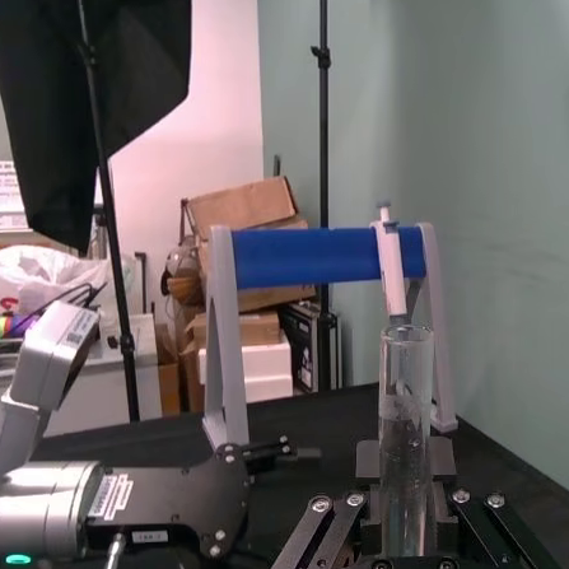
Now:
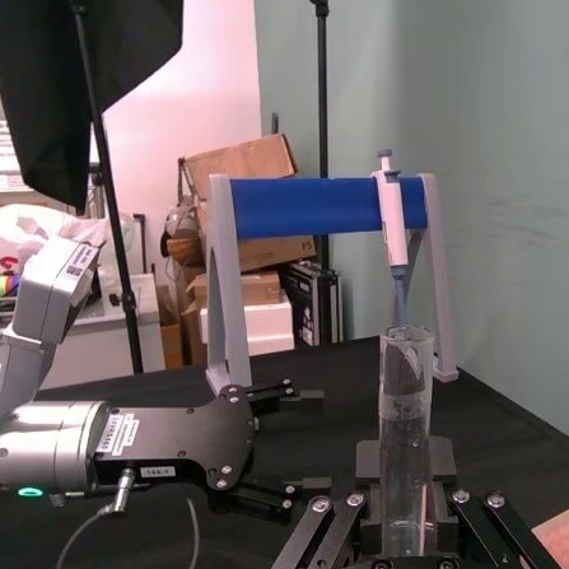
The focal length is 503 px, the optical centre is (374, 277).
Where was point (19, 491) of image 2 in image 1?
[7, 559]
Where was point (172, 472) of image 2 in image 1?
[164, 537]
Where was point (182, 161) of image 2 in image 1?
[185, 201]
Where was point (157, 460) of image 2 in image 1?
[149, 524]
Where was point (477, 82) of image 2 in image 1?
[475, 130]
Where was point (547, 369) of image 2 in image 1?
[548, 416]
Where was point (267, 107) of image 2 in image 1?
[270, 149]
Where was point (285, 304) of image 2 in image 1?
[284, 345]
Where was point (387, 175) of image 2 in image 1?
[386, 225]
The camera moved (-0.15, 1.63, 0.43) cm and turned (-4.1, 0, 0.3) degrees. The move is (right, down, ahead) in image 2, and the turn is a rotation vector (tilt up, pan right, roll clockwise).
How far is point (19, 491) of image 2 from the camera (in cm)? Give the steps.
Same point in image 1: (7, 559)
Lens distortion: small
Corrected for the turn = (7, 559) rotated by (4.1, 0, -0.3) degrees = (22, 515)
Parallax in y = 515 − 491 = 24 px
Pixels from centre = 515 − 277 = 238 px
Depth = (focal length × move down − pixels from centre × move ahead) / parallax = (503 × 1.63 − 238 × 0.43) / 24 = (819.89 − 102.34) / 24 = 717.55 / 24 = 29.9 cm
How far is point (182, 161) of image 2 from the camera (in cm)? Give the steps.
Same point in image 1: (185, 201)
Lens distortion: small
Corrected for the turn = (185, 201) rotated by (4.1, 0, -0.3) degrees = (182, 165)
Parallax in y = 165 − 161 = 4 px, too small to triangulate
Depth by eye ≈ 171.8 cm
